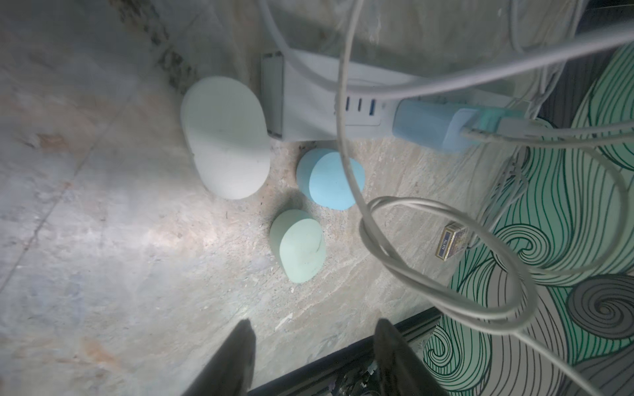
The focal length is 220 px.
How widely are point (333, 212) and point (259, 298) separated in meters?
0.10

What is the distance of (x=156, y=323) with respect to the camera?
0.15m

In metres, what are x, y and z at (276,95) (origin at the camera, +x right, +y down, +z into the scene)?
(-0.020, -0.055, 0.123)

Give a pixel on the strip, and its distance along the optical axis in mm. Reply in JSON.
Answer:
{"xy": [309, 113], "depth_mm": 129}

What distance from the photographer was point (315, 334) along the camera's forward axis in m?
0.28

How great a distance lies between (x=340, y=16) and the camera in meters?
0.15

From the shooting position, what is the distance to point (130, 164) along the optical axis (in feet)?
0.38

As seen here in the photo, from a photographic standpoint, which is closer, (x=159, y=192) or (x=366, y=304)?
(x=159, y=192)

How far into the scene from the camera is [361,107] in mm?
150

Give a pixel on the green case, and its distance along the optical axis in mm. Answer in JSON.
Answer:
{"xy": [299, 246], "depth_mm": 170}

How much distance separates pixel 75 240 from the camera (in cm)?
11.3

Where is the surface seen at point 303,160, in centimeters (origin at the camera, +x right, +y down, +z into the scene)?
(-0.7, -2.9, 16.6)

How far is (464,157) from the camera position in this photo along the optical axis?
34.1cm

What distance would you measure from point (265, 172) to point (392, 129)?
10.7 centimetres

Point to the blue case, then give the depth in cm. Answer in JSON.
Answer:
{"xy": [332, 182], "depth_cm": 16.8}

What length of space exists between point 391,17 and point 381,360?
21.7 cm

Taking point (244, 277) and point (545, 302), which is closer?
point (244, 277)

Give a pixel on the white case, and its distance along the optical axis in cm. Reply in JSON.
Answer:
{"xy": [227, 137], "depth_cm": 11.4}

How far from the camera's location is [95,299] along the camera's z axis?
12.8 centimetres

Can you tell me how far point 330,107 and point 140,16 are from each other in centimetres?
9.8

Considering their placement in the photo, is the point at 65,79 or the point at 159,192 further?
the point at 159,192
